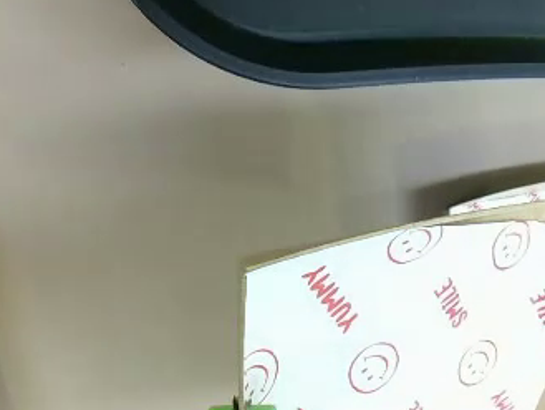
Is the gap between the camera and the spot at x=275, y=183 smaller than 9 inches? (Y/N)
N
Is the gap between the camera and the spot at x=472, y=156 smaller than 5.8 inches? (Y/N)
N
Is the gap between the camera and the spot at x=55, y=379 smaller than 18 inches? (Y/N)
Y
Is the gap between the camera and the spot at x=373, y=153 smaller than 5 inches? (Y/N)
N
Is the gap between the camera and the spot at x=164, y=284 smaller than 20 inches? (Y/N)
Y
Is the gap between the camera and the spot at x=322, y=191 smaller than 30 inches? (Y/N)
Y
